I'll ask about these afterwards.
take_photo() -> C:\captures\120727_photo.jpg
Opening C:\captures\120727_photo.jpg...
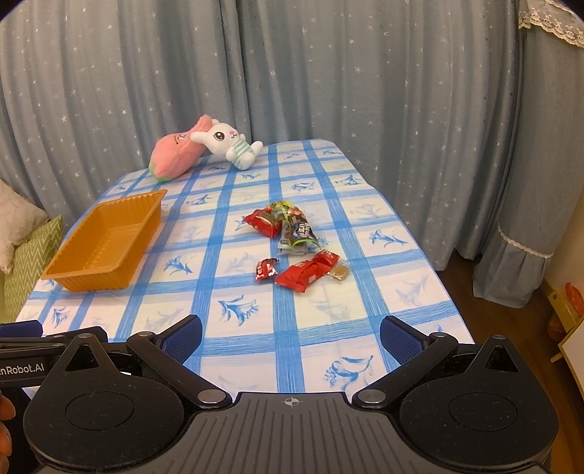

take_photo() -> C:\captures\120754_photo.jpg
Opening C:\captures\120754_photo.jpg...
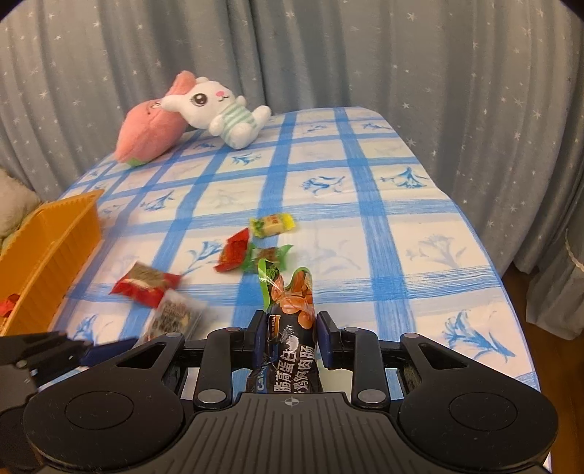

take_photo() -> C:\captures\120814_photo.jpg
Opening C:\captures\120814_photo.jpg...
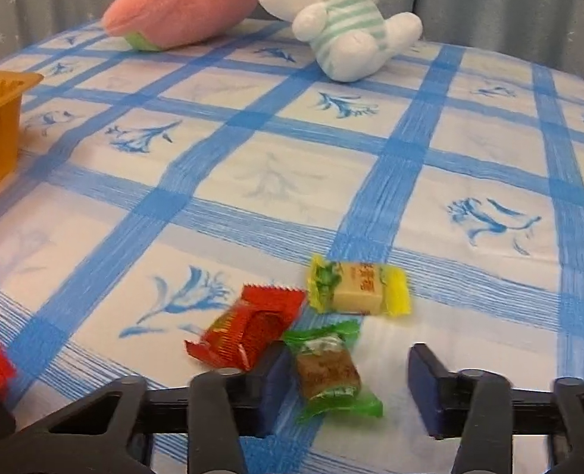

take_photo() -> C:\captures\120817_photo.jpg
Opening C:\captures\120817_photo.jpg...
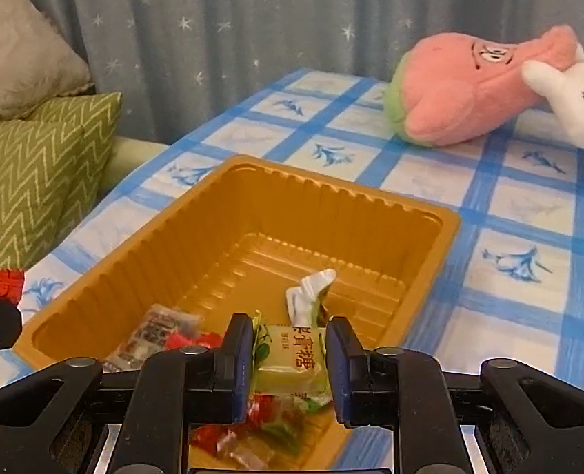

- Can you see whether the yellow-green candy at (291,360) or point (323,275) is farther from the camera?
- Point (323,275)
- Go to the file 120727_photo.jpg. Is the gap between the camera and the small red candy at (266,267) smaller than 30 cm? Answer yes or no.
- No
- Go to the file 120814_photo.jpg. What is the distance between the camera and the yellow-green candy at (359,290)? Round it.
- Approximately 19 cm
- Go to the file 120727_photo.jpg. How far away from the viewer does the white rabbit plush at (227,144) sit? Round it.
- Approximately 69 cm
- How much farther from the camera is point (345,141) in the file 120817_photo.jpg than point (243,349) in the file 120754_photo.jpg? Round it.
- 54 cm
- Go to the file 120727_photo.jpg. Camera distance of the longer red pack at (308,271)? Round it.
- Approximately 38 cm
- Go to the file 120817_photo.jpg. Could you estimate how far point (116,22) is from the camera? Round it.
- Approximately 106 cm
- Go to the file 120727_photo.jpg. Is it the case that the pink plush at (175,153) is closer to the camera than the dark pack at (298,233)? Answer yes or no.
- No
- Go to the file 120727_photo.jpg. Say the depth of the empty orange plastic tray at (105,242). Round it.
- Approximately 53 cm
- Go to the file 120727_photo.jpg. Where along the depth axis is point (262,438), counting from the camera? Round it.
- Approximately 4 cm
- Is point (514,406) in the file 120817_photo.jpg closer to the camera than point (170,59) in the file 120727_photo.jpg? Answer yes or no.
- Yes
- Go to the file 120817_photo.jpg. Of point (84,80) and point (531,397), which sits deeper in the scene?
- Point (84,80)
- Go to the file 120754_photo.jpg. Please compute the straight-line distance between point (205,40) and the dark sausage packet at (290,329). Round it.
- Approximately 68 cm
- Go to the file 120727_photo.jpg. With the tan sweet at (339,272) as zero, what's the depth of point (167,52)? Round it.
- Approximately 33 cm
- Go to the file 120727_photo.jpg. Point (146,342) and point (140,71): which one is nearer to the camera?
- Point (146,342)
